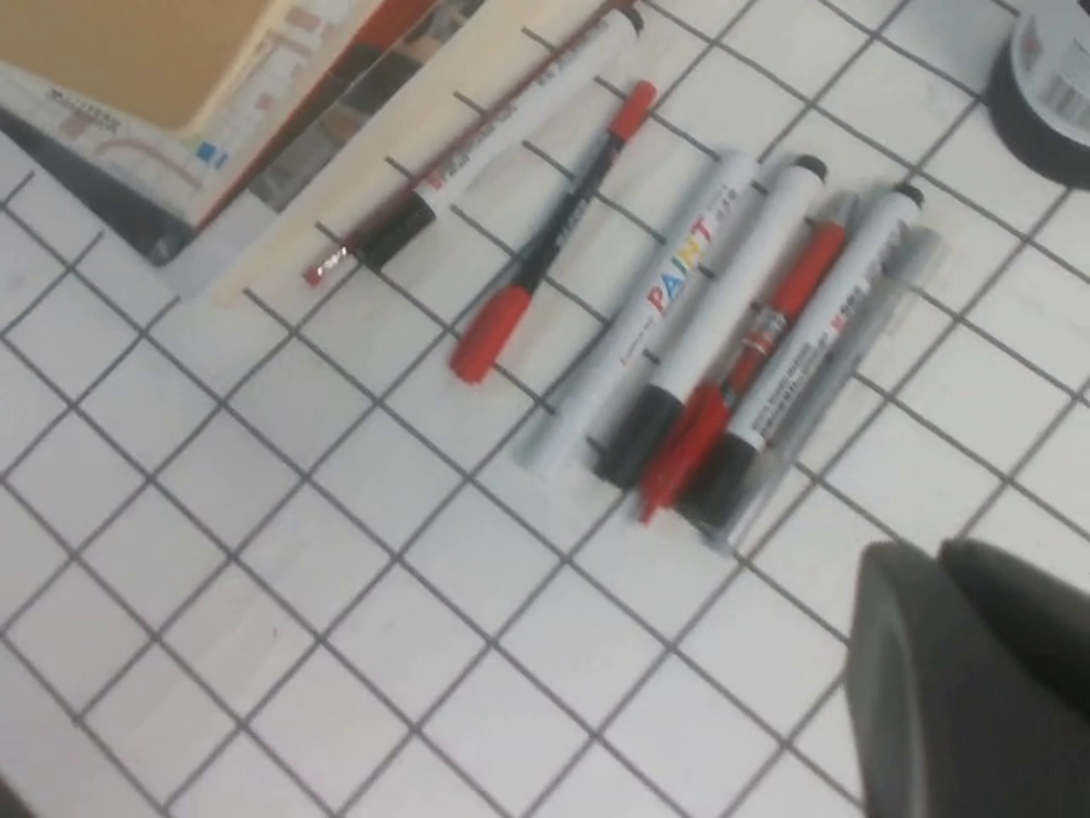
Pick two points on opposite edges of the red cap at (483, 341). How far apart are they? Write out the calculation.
Actual size ≈ 4.1 cm
Edges: (461, 377), (519, 286)
Apparent size = √((519 - 461)² + (377 - 286)²) = 108 px
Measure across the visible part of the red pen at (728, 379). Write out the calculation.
Actual size ≈ 14.3 cm
Edges: (643, 509), (851, 195)
Apparent size = √((851 - 643)² + (509 - 195)²) = 377 px
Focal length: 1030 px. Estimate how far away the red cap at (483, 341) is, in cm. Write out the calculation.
Distance = focal length × actual size / apparent size = 1030 × 4.1 / 108 = 39.1 cm
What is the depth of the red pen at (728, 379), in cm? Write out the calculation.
Distance = focal length × actual size / apparent size = 1030 × 14.3 / 377 = 39.1 cm
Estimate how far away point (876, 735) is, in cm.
10.8
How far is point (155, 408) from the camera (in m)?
0.407
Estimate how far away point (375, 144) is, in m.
0.403
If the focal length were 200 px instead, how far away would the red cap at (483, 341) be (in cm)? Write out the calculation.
Distance = focal length × actual size / apparent size = 200 × 4.1 / 108 = 7.6 cm
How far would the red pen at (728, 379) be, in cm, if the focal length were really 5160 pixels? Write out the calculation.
Distance = focal length × actual size / apparent size = 5160 × 14.3 / 377 = 195.7 cm
